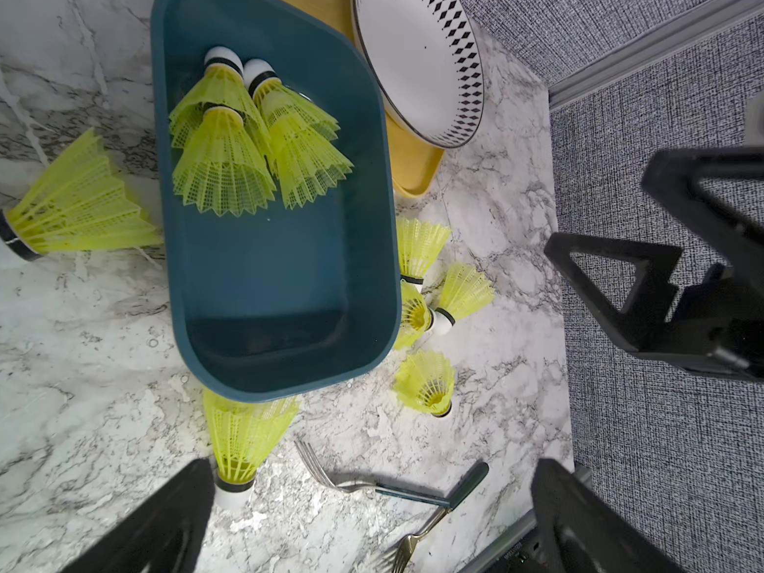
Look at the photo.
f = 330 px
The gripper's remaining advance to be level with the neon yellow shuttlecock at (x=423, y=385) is 197 millimeters.
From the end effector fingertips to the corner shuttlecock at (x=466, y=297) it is 308 millimeters.
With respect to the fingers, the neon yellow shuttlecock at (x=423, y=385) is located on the right.
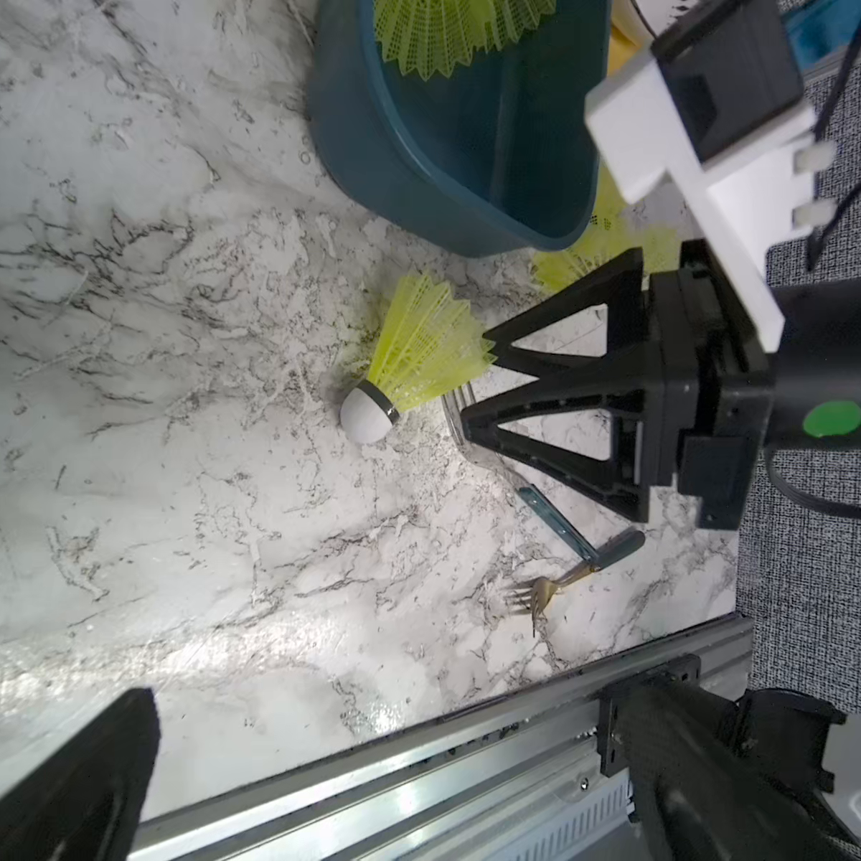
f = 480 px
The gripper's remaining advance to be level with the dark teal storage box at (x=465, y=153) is 272 millimeters.
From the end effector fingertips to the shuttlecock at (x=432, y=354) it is 170 millimeters.
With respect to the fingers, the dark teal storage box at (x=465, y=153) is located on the right.
